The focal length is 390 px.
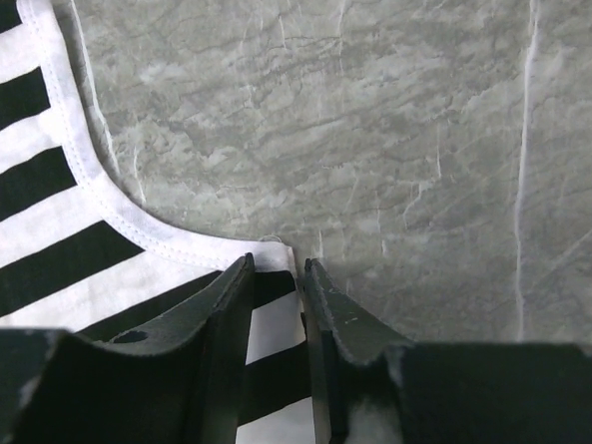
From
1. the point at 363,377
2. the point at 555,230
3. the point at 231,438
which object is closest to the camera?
the point at 363,377

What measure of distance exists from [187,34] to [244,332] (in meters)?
0.130

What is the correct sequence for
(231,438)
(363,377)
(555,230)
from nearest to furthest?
1. (363,377)
2. (231,438)
3. (555,230)

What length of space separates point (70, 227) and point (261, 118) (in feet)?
0.307

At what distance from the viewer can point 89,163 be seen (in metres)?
0.167

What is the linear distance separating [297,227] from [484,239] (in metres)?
0.072

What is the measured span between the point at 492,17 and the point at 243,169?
120 mm

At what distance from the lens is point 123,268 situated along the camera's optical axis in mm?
161

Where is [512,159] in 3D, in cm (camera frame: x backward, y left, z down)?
(-15.2, -8.5, -2.5)

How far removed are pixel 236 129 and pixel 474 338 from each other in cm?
12.5

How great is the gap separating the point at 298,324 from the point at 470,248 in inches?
2.86

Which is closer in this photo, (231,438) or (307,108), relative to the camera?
(231,438)

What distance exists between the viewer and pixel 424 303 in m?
0.150

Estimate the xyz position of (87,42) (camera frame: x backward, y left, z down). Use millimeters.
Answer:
(-173, 94, -81)

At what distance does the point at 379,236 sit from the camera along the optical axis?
15.4 centimetres

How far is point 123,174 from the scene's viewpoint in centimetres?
16.6

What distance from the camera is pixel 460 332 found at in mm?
148

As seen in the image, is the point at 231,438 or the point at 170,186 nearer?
the point at 231,438

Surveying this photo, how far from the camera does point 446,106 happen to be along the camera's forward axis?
0.513ft

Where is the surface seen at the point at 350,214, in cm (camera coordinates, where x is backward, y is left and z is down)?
(-15.6, -2.2, -0.3)

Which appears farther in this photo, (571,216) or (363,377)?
(571,216)

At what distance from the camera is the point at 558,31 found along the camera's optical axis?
15.5 cm

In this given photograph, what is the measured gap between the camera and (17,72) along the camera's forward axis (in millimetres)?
173
